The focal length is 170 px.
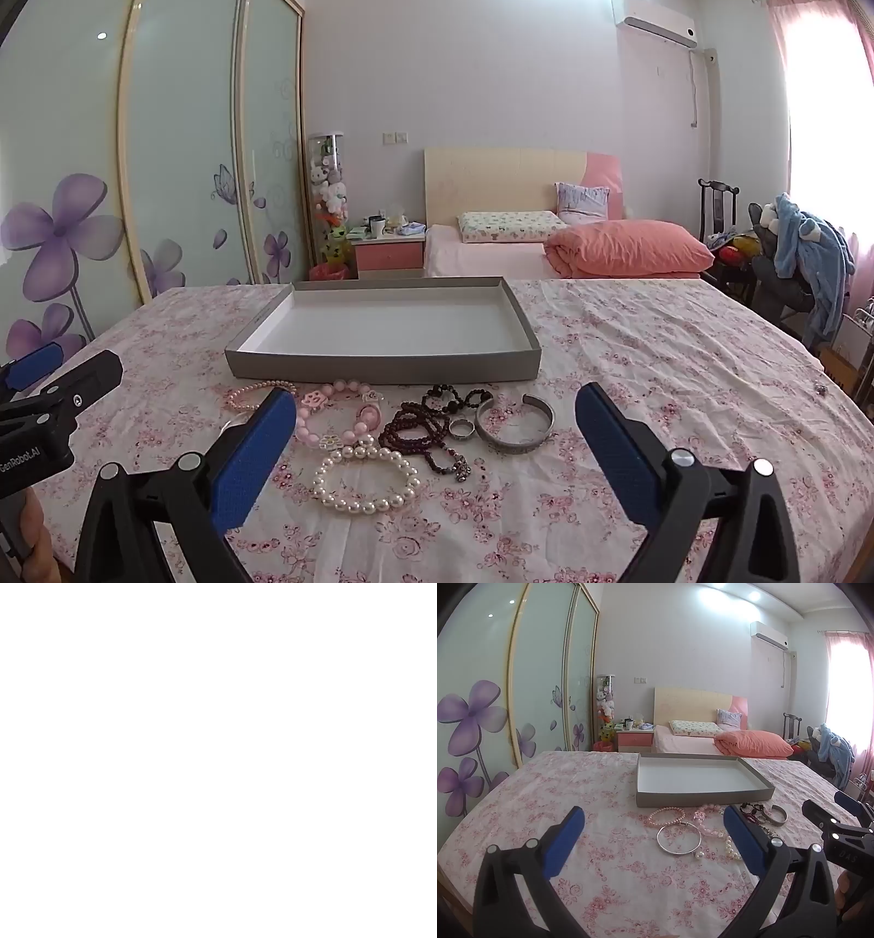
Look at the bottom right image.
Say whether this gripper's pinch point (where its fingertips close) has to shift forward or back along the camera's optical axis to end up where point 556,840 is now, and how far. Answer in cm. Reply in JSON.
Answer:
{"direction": "back", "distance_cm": 6.4}

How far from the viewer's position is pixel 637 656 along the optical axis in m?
2.007

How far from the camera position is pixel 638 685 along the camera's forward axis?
2.174 m

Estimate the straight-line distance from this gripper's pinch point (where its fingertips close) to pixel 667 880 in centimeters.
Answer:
12.5

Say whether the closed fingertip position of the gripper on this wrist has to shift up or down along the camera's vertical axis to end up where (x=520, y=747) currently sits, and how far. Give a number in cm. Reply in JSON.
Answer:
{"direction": "up", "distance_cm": 11.9}

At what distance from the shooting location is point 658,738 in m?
1.877

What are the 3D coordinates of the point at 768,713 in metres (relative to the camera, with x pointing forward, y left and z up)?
(2.426, -2.063, 0.859)

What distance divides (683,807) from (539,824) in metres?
0.276

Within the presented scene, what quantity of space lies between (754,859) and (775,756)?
5.253 ft

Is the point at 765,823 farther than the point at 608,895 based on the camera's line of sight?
Yes

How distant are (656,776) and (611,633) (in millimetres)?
2406

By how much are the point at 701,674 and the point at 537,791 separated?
246.6cm

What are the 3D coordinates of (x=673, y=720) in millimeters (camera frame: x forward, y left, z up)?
(2235, -265, 556)

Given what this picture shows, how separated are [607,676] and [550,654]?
1.025 metres

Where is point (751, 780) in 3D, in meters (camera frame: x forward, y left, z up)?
(0.424, -0.277, -0.053)

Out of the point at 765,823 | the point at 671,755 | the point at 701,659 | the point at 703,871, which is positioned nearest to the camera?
the point at 703,871

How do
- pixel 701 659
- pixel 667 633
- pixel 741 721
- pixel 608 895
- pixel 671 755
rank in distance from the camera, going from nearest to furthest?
pixel 608 895, pixel 671 755, pixel 667 633, pixel 701 659, pixel 741 721

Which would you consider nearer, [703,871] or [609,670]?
[703,871]

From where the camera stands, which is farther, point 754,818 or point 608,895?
point 754,818

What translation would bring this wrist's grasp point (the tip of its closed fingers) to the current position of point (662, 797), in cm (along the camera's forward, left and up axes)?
(17.4, -1.4, -3.2)

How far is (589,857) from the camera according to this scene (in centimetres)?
19.5

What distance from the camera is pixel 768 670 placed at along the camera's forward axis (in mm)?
2129

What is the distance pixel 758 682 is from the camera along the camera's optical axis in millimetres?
2213

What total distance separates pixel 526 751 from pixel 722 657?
2692mm

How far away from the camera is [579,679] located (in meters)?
1.605

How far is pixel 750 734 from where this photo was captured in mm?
1362

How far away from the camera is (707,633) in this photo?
189.1 cm
